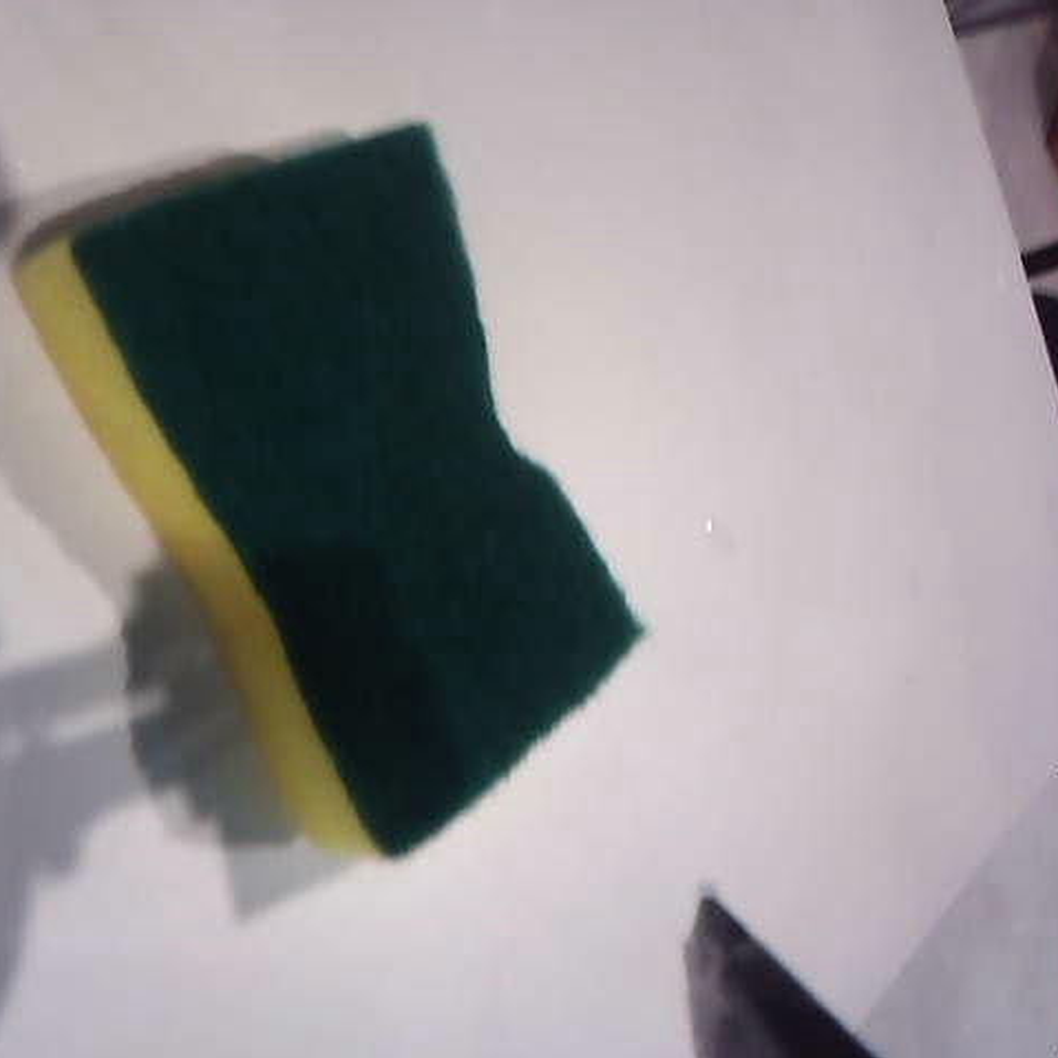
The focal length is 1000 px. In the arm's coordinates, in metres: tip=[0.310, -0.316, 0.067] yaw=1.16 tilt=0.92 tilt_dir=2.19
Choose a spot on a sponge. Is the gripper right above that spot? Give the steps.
Sponge: pixel (266, 332)
Going straight down, the gripper lands at: (74, 872)
Gap right in the image: about 0.013 m
Gap up in the image: about 0.081 m
Image right, in the arm's axes = (cos(yaw), sin(yaw)) = (cos(1.16), sin(1.16)) = (0.399, 0.917)
Image up, in the arm's axes = (-sin(yaw), cos(yaw)) = (-0.917, 0.399)
Move = gap right * image right + gap up * image up = 0.013 * (0.399, 0.917) + 0.081 * (-0.917, 0.399) = (-0.069, 0.044) m
New position = tip + move = (0.310, -0.316) + (-0.069, 0.044) = (0.241, -0.272) m
Length of the move = sqrt((-0.069)^2 + 0.044^2) = 0.082 m
Lined up (within 0.02 m)? 0.082 >= 0.02, so no
